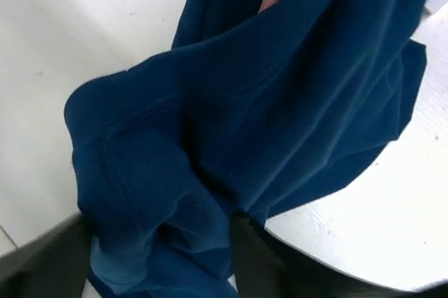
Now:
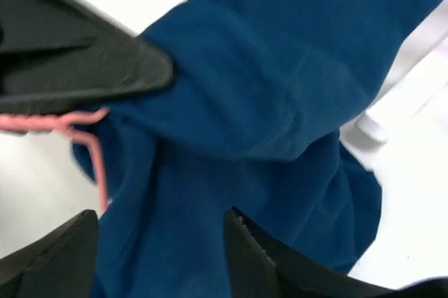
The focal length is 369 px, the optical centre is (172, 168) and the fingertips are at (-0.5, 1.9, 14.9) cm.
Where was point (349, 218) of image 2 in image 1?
[397, 90]
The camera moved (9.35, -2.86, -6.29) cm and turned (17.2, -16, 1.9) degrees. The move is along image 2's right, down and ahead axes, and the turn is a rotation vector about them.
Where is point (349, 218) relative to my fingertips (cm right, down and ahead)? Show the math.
Same point in image 1: (397, 90)
Lens distortion: small
With the camera's turn undone = (397, 90) rotated by (-17.2, 16, -1.9) degrees = (562, 186)
Shift in x = 562 - 349 = 213 px
Pixels from centre = 562 - 172 = 390 px
Depth = (focal length × move right - pixels from centre × move ahead) / shift = (369 × 9.35 - 390 × (-6.29)) / 213 = (3450.15 - (-2453.1)) / 213 = 5903.25 / 213 = 27.7 cm
Right of the camera = (x - centre x) × depth / focal length = (349 - 172) × 27.7 / 369 = 13.3 cm
Down from the camera = (y - centre y) × depth / focal length = (218 - 168) × 27.7 / 369 = 3.8 cm
Offset = (right, down, depth) - fingertips = (13.3, 3.8, 27.7) - (-0.5, 1.9, 14.9) = (13.8, 1.9, 12.8) cm
Between the fingers? no
